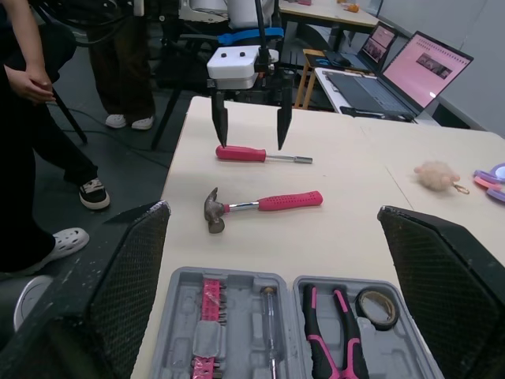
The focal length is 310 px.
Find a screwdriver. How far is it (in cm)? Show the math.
Position in the image: (230, 153)
Endpoints: (215, 152), (310, 158)
Size in pixels = √((310 - 215)² + (158 - 152)²) = 95 px
True size ≈ 17.4 cm
Distance from the camera = focal length × true size / size in pixels = 310 × 17.4 / 95 = 56.8 cm
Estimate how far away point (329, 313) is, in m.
0.317
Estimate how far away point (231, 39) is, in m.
0.339
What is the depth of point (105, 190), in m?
1.373
